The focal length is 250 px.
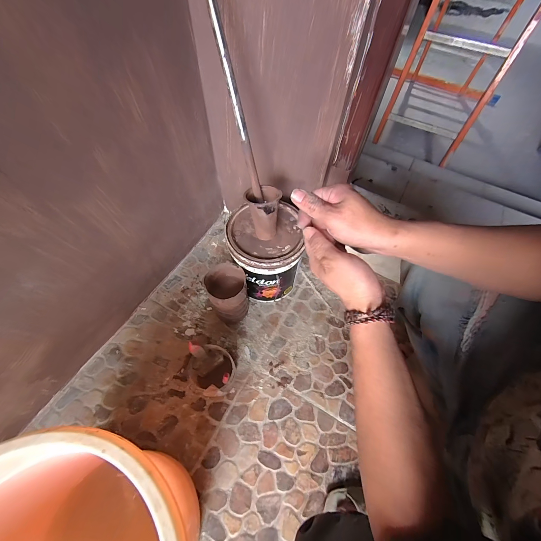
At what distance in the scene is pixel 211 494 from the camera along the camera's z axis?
1.558 ft

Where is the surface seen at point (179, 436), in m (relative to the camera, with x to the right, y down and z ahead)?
(-0.189, 0.344, 0.521)

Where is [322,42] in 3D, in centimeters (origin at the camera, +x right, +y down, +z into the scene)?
(8.1, -35.3, 39.0)

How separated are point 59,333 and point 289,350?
48.3cm

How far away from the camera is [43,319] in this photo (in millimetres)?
454

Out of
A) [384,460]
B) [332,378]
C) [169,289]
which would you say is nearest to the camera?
[384,460]

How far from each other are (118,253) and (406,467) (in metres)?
0.580

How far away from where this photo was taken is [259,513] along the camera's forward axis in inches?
18.28

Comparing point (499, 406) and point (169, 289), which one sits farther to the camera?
point (169, 289)

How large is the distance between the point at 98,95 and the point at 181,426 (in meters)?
0.611

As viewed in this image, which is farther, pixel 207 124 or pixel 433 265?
pixel 207 124

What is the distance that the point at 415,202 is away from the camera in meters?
0.829

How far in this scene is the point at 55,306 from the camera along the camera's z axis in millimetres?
464

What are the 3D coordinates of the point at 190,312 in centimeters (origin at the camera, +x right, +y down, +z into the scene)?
(-20.7, 11.0, 65.5)

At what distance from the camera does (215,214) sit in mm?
773

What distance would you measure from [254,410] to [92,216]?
1.634 ft

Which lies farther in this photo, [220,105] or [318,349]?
[318,349]

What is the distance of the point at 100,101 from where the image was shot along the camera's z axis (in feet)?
1.232

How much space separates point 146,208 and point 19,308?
0.900ft

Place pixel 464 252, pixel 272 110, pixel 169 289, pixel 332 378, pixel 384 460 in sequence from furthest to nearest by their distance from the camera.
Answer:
1. pixel 169 289
2. pixel 332 378
3. pixel 272 110
4. pixel 464 252
5. pixel 384 460

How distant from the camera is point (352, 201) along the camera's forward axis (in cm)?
27.4

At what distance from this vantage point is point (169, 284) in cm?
69.6

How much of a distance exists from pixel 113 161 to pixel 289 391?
574 millimetres
